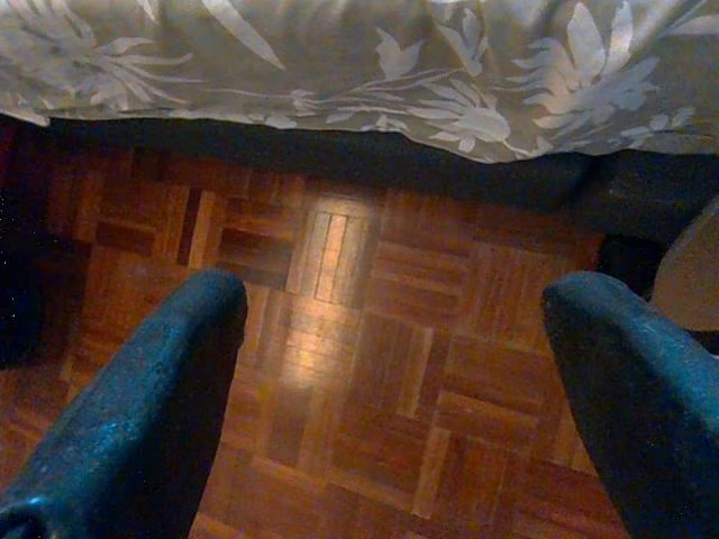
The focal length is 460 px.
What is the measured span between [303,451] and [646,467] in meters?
0.731

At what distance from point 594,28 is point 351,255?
559mm

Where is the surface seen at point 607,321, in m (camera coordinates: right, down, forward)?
(0.041, 0.009, 0.077)

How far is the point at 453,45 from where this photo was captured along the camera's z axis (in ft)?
0.692

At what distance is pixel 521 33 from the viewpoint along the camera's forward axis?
18.8 centimetres

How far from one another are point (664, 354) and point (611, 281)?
2.3cm

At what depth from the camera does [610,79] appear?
19.4cm

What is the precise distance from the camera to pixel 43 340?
87.1cm

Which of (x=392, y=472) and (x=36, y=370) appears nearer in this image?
(x=392, y=472)

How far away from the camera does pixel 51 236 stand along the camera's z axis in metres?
0.869

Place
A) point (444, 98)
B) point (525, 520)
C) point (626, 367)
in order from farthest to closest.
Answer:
point (525, 520) → point (444, 98) → point (626, 367)

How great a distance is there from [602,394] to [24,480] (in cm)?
8.5

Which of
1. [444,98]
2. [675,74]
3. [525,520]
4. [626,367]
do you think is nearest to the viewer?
[626,367]

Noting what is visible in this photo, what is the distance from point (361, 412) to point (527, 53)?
60.9 centimetres

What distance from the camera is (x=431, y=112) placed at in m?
0.296

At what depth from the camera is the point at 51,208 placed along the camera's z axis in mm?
868

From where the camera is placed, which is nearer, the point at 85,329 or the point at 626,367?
the point at 626,367

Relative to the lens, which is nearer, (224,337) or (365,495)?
(224,337)

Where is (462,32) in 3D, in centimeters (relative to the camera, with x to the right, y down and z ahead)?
(4.2, -10.5, 20.0)

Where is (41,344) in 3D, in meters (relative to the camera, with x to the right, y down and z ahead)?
(-0.630, 0.146, 0.873)

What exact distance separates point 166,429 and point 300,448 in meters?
0.729

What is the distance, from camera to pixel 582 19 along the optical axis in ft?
0.577

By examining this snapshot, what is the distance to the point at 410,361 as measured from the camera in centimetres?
69.4
